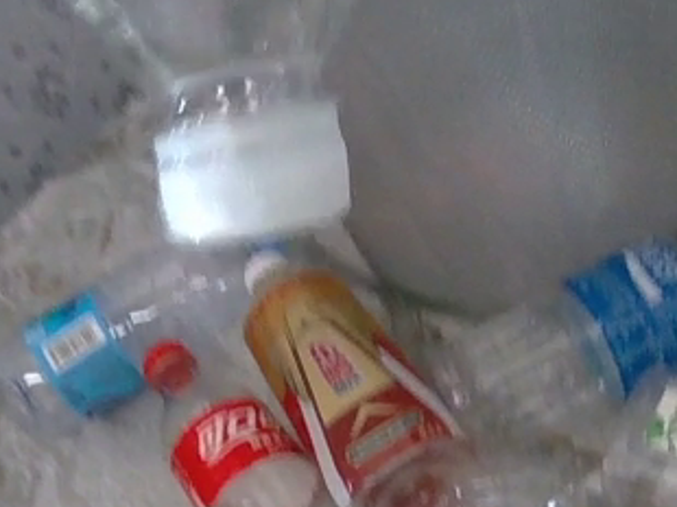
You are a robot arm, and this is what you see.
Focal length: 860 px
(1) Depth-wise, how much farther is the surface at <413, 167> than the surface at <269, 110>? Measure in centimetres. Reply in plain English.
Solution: Measured from the camera, the surface at <413, 167> sits behind the surface at <269, 110> by 24.9cm.
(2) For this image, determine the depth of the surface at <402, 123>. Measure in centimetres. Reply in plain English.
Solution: In this image, the depth of the surface at <402, 123> is roughly 36.9cm.
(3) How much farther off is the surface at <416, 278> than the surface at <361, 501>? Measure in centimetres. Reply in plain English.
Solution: The surface at <416, 278> is farther from the camera than the surface at <361, 501> by 10.3cm.
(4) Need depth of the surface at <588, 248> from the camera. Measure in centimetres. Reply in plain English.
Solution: The picture puts the surface at <588, 248> at a depth of 42.7cm.
